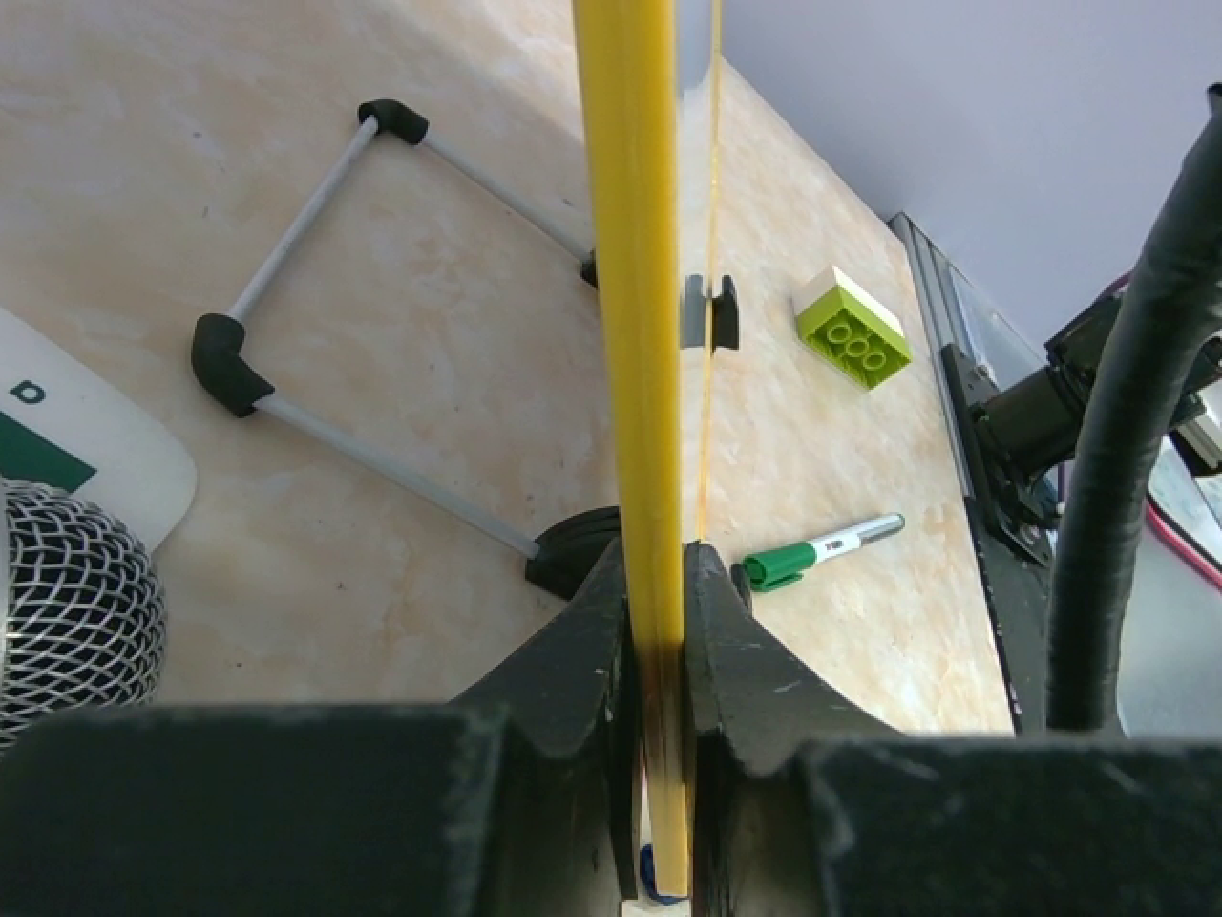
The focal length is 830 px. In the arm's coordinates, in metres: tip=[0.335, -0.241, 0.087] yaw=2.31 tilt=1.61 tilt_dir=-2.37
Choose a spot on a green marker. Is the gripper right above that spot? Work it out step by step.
Green marker: at (778, 564)
Going straight down, the gripper lands at: (452, 717)
Offset right in the image: about 0.115 m
Offset up in the image: about 0.094 m
Image right, in the arm's axes = (cos(yaw), sin(yaw)) = (cos(2.31), sin(2.31)) = (-0.674, 0.739)
Image up, in the arm's axes = (-sin(yaw), cos(yaw)) = (-0.739, -0.674)
Move = offset right * image right + offset up * image up = 0.115 * (-0.674, 0.739) + 0.094 * (-0.739, -0.674) = (-0.147, 0.022) m
Target = tip + move = (0.335, -0.241) + (-0.147, 0.022) = (0.188, -0.219) m
Distance to move = sqrt((-0.147)^2 + 0.022^2) = 0.149 m
Lined up (within 0.02 m)? 0.149 >= 0.02, so no
